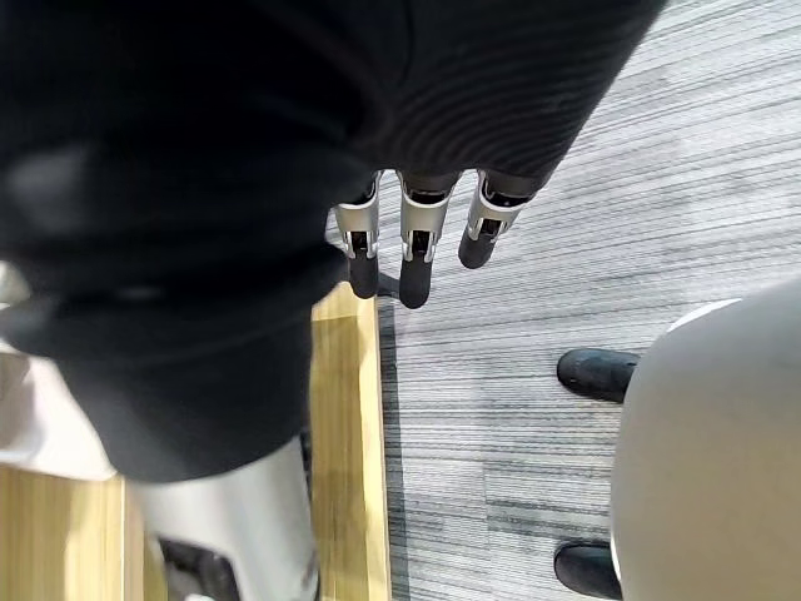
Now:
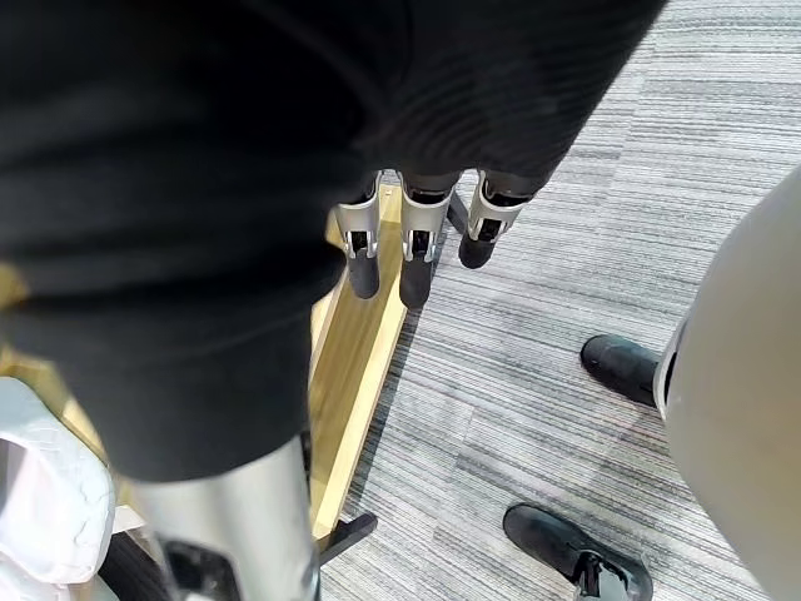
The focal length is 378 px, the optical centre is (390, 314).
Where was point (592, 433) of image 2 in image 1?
[602, 449]
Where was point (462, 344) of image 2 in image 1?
[447, 404]
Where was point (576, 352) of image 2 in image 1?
[553, 375]
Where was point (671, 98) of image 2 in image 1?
hidden
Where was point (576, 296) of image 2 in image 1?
[530, 322]
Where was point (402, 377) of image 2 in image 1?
[403, 456]
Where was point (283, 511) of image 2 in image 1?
on the gripper
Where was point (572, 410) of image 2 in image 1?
[573, 432]
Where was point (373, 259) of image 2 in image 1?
on the gripper
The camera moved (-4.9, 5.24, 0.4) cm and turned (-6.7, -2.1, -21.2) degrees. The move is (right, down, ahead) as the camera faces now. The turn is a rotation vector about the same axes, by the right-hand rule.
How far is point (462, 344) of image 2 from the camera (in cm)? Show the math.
Same point in image 1: (447, 404)
Lens distortion: small
Corrected for the turn = (447, 404) rotated by (6.7, 2.1, 21.2) degrees = (432, 376)
Parallax in y = 376 − 344 = 32 px
Pixels from centre = 376 − 314 = 62 px
Depth = (focal length × move down − pixels from centre × move ahead) / parallax = (378 × 5.24 − 62 × 0.4) / 32 = (1980.72 − 24.8) / 32 = 1955.92 / 32 = 61.1 cm
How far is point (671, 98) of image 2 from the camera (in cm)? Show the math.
Same point in image 1: hidden, so can't triangulate
Estimated depth ≈ 53.1 cm
